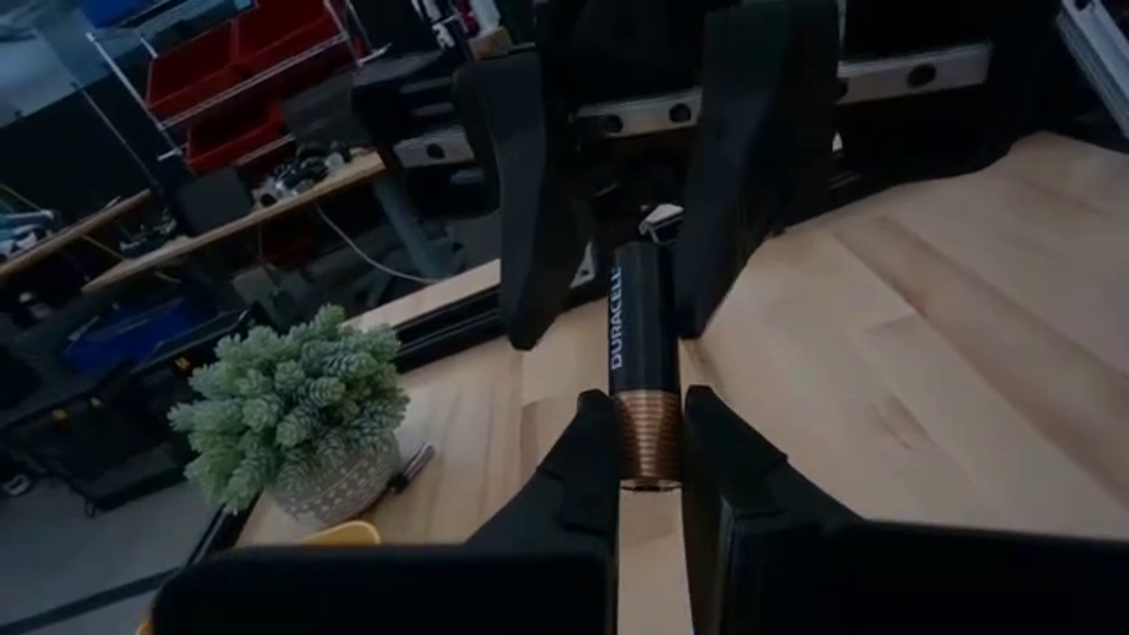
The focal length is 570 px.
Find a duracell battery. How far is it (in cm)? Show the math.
Position in the image: (643, 360)
Edge pixels: (609, 365), (678, 365)
Apparent size = 678 - 609 = 69 px
Actual size ~ 1.3 cm
Distance from the camera = focal length * actual size / apparent size = 570 * 1.3 / 69 = 10.7 cm
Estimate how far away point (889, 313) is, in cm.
37.4
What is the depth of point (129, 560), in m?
2.051
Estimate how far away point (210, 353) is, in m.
2.100
